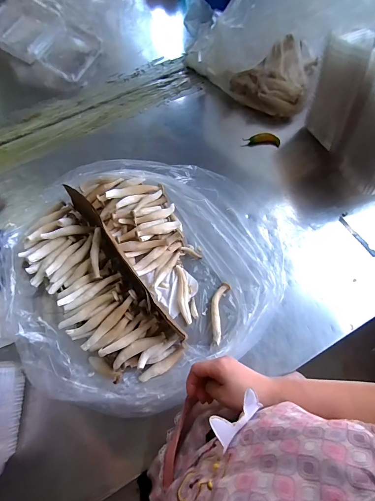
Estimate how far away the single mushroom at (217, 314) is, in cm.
59.4
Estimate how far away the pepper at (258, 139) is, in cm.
75.6
